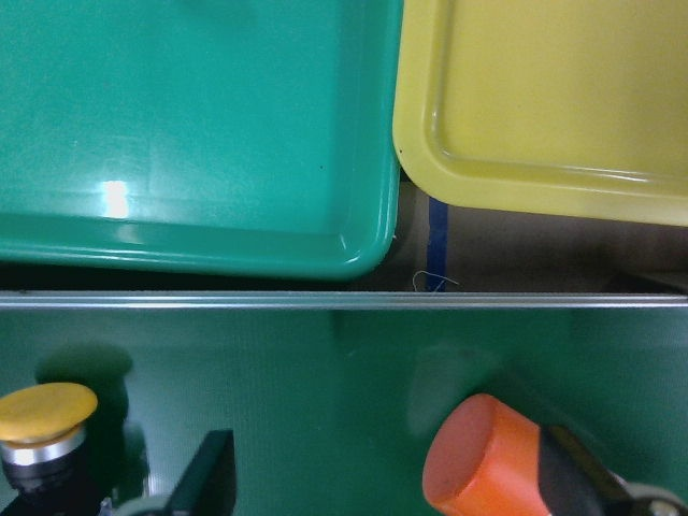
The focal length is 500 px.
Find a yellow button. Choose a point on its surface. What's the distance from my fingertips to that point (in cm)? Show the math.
Where the fingertips would meet: at (383, 439), depth ≈ 16.0 cm
Yellow button: at (39, 413), depth ≈ 18.9 cm
Forward = object depth - fingertip depth = 18.9 - 16.0 = 2.9 cm
Right of the fingertips ≈ -12.8 cm
Down from the fingertips ≈ 0.1 cm
Total distance = sqrt(forward^2 + right^2 + down^2) = sqrt(2.9^2 + (-12.8)^2 + 0.1^2) = 13.1 cm
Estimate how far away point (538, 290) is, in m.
0.271
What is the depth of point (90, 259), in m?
0.241
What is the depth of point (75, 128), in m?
0.254
